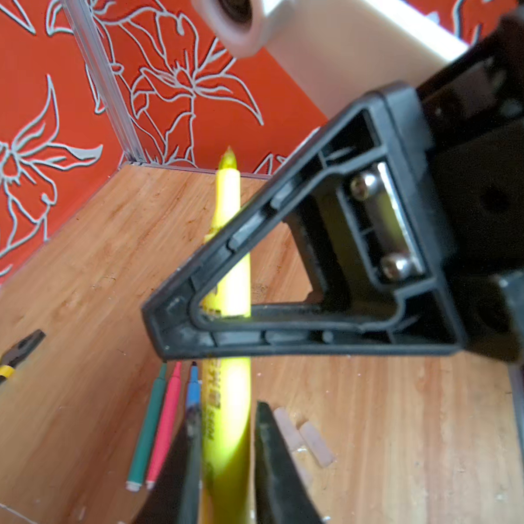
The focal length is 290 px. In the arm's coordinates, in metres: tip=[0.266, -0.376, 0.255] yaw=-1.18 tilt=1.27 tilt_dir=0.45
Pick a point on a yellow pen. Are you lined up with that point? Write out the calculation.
Yellow pen: at (225, 399)
Spot straight below the gripper: (219, 421)
Error right in the picture ≈ 0.004 m
Error up in the picture ≈ 0.002 m
Picture right, in the arm's axes = (cos(yaw), sin(yaw)) = (cos(-1.18), sin(-1.18)) = (0.381, -0.925)
Picture up, in the arm's axes = (-sin(yaw), cos(yaw)) = (0.925, 0.381)
Move = error right × picture right + error up × picture up = 0.004 × (0.381, -0.925) + 0.002 × (0.925, 0.381) = (0.003, -0.003) m
New position = tip + move = (0.266, -0.376) + (0.003, -0.003) = (0.269, -0.379) m
Distance to move = √(0.003² + (-0.003)²) = 0.004 m
Lined up (within 0.02 m)? 0.004 < 0.02, so yes
